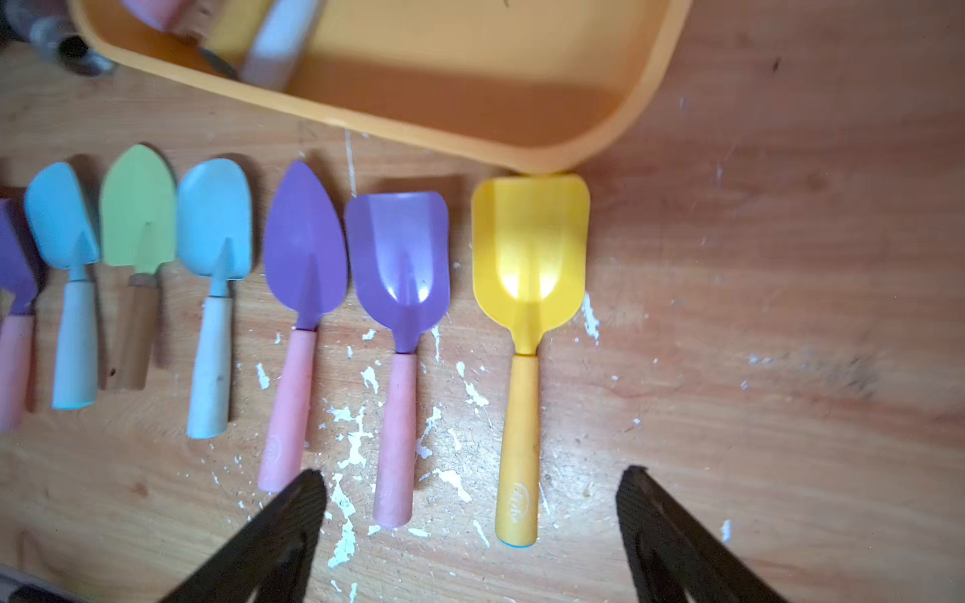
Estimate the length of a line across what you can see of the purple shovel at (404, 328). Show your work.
True size: about 16.9 cm
Endpoints: (395, 194), (414, 465)
Size in pixels = sqrt((414 - 395)^2 + (465 - 194)^2) = 272 px
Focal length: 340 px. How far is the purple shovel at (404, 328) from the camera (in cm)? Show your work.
Depth = focal length * true size / size in pixels = 340 * 16.9 / 272 = 21.1 cm
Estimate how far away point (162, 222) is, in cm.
29.2
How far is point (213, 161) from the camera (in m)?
0.27
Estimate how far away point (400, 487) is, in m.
0.22
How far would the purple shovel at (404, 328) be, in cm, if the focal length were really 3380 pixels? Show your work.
Depth = focal length * true size / size in pixels = 3380 * 16.9 / 272 = 210.0 cm
